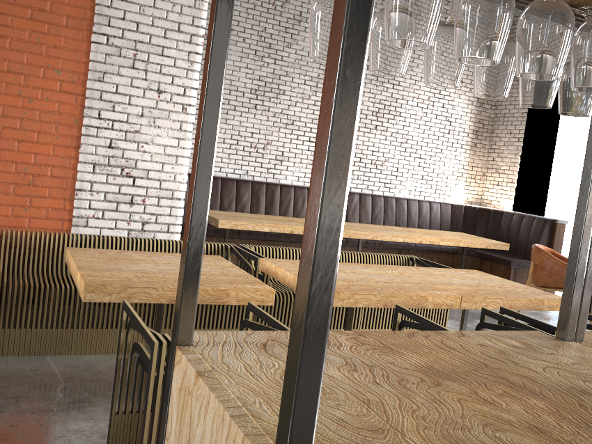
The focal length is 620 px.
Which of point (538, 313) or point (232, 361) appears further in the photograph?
point (538, 313)

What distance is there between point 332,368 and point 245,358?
0.19m

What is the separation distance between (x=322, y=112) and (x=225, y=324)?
3.95 meters

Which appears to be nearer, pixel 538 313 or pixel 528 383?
pixel 528 383

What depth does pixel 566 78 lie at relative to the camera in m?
1.55

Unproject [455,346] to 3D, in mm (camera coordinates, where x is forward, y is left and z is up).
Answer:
(1623, -418, -326)

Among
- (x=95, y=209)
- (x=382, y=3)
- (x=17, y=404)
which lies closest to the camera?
(x=17, y=404)

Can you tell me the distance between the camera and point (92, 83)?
180 inches

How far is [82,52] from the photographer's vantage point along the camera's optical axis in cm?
455

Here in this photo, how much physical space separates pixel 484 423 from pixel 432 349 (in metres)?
0.44

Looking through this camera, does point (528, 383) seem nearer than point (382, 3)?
Yes

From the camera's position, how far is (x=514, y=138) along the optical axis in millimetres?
10261

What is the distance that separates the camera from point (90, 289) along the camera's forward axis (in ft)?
9.78

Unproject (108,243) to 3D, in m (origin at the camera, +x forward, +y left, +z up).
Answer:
(4.68, 1.42, -0.16)

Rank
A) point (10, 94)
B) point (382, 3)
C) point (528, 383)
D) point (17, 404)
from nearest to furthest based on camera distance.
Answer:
point (528, 383) → point (17, 404) → point (10, 94) → point (382, 3)

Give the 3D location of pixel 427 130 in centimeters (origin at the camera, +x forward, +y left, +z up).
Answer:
(1020, -219, 152)

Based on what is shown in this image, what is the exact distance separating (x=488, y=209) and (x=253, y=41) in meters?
4.58

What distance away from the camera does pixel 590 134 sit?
5.93ft

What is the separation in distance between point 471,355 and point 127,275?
2.18m

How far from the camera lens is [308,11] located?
355 inches

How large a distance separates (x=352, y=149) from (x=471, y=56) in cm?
39

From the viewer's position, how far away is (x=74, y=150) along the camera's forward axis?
462 centimetres

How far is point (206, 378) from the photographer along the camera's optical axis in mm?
1163
